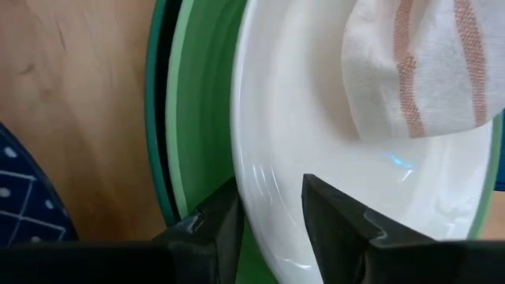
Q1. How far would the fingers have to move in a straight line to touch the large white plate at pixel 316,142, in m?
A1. Looks like 0.033m.

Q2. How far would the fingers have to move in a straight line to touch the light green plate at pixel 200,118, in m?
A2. Looks like 0.045m.

